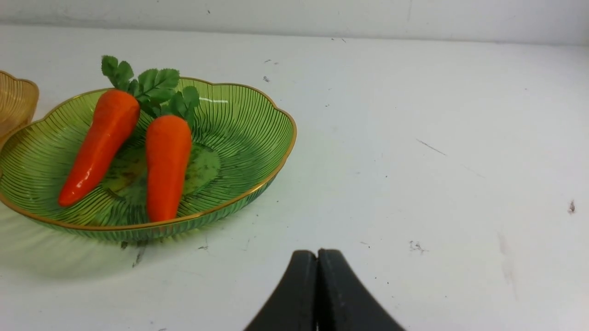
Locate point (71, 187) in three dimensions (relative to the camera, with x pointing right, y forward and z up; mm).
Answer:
(-163, 306, -12)

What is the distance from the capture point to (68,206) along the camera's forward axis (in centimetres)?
31.1

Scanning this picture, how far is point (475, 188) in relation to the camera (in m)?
0.367

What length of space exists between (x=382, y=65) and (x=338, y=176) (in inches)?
10.30

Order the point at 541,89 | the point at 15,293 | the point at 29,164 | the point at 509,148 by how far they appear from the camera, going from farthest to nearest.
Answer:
1. the point at 541,89
2. the point at 509,148
3. the point at 29,164
4. the point at 15,293

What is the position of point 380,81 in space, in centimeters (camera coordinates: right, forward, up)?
(10.7, 52.9, 11.4)

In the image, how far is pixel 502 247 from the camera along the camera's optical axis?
31.4 centimetres

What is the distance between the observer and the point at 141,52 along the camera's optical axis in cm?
55.6

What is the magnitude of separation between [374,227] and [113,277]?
0.616ft

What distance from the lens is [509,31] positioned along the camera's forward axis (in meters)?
0.662

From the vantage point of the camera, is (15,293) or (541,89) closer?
(15,293)

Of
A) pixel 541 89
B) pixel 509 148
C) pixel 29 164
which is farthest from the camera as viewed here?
pixel 541 89

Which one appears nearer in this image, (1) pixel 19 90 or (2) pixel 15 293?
(2) pixel 15 293

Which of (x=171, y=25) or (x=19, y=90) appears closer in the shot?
(x=19, y=90)

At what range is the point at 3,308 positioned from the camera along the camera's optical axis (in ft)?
0.818

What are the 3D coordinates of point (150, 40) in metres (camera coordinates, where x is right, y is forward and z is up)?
(-0.205, 0.592, 0.185)

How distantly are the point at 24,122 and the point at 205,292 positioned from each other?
25.6 centimetres

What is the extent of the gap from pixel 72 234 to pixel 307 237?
0.163 m

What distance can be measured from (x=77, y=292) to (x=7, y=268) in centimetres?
5.5

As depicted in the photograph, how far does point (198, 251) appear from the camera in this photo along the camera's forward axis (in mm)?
294

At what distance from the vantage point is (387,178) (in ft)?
1.220

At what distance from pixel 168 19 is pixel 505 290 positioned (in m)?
0.647

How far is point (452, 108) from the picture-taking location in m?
0.484
